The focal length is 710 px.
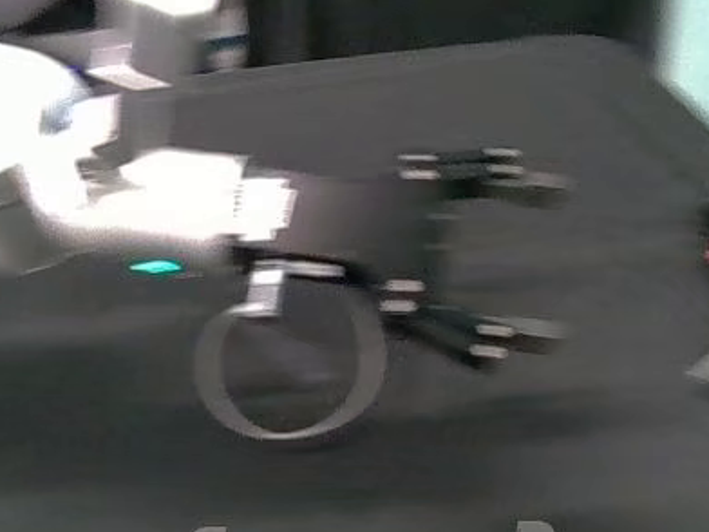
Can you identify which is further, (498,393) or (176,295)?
(176,295)

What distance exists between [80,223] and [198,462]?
13.5 centimetres

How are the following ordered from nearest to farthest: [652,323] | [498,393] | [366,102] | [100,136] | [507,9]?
[100,136] → [498,393] → [652,323] → [366,102] → [507,9]

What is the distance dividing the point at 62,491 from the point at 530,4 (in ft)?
3.066

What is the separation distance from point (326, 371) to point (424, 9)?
0.750 metres

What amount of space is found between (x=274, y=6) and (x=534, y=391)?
31.65 inches

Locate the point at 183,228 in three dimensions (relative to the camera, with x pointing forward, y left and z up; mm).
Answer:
(307, 74, 16)

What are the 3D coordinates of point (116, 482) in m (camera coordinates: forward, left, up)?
(0.348, 0.120, -0.109)

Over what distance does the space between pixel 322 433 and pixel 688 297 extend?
23.9cm

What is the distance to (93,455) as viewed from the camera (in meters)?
0.360

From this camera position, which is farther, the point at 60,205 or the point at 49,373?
the point at 49,373

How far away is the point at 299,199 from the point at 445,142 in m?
0.284

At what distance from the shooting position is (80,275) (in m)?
0.465

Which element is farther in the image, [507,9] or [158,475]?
[507,9]

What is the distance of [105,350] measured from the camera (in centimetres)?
41.5

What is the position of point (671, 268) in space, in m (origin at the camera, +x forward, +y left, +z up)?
(0.459, -0.200, -0.002)

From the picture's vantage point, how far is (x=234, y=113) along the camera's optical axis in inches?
24.25

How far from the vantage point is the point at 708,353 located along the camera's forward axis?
15.98 inches

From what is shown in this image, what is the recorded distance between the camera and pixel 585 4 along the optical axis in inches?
41.43

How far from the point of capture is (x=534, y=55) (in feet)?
2.254

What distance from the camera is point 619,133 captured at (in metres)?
0.581

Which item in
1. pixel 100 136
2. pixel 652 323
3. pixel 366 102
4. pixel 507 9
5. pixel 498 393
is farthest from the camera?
pixel 507 9

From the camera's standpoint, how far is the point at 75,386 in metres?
0.395
